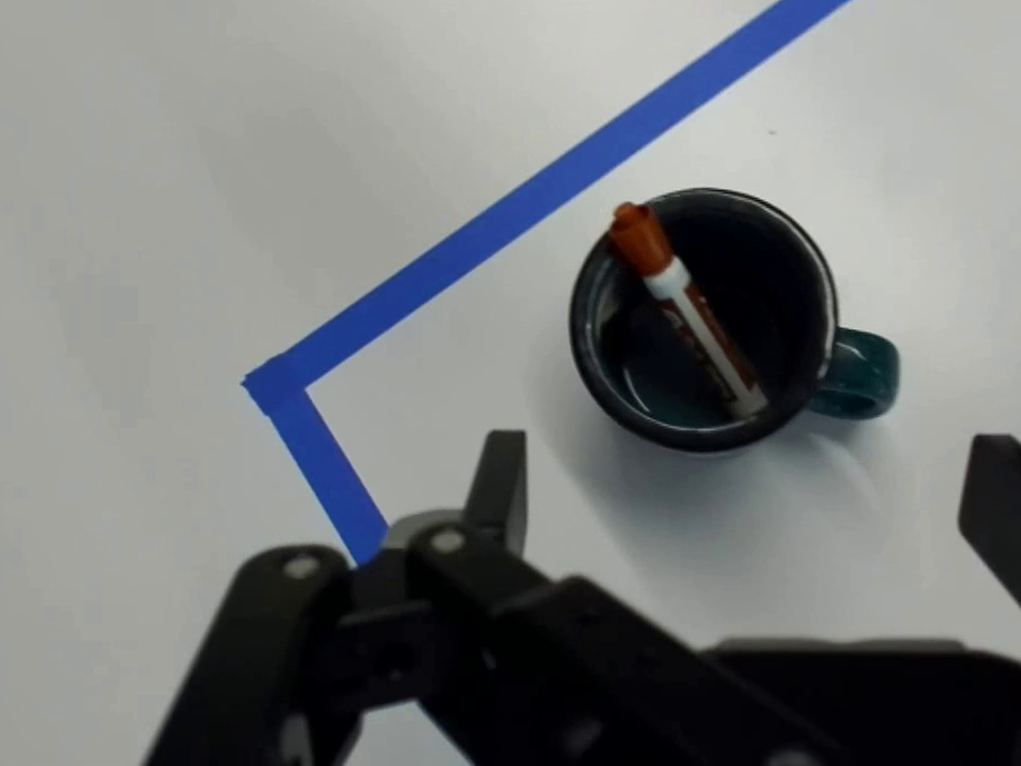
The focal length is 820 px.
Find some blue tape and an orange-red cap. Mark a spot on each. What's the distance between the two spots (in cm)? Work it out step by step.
Blue tape: at (278, 384), depth ≈ 42.7 cm
Orange-red cap: at (639, 236), depth ≈ 30.3 cm
Difference in the image plane ≈ 19.0 cm
Depth difference = 42.7 − 30.3 = 12.4 cm
Total distance = √(difference in the image plane² + depth difference²) = √(19.0² + 12.4²) = 22.7 cm
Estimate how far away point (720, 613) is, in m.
0.374
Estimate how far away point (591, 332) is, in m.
0.318
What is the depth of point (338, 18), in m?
0.468
